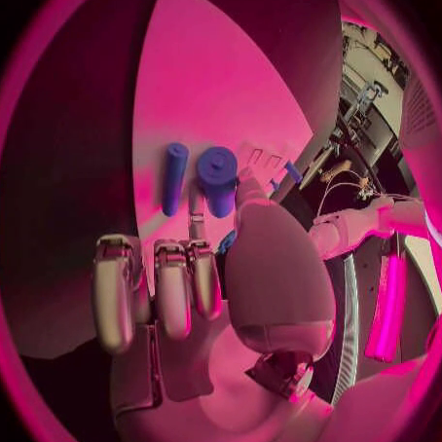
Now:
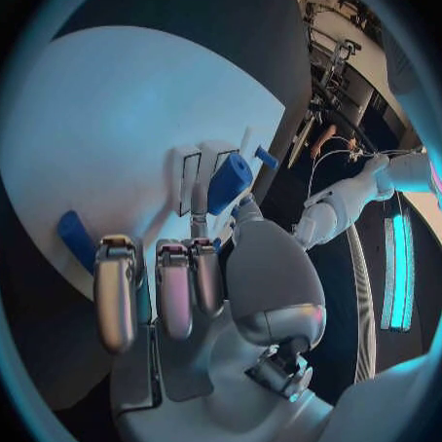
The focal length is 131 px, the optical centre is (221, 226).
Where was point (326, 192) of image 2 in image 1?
[334, 215]
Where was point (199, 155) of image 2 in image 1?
[261, 150]
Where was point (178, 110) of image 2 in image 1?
[258, 114]
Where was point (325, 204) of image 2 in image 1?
[331, 225]
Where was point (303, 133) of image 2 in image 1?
[319, 161]
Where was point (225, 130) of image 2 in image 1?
[274, 140]
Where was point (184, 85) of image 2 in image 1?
[266, 99]
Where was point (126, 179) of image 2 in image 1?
[215, 144]
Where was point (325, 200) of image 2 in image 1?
[332, 221]
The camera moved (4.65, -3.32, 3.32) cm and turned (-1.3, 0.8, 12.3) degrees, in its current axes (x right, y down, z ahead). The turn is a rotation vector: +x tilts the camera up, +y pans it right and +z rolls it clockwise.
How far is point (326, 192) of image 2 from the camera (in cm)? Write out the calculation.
Match in image 1: (334, 215)
Lens distortion: too large to triangulate
Estimated depth ≈ 29.5 cm
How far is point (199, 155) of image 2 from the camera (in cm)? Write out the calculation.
Match in image 1: (261, 150)
Lens distortion: too large to triangulate
Estimated depth ≈ 10.3 cm
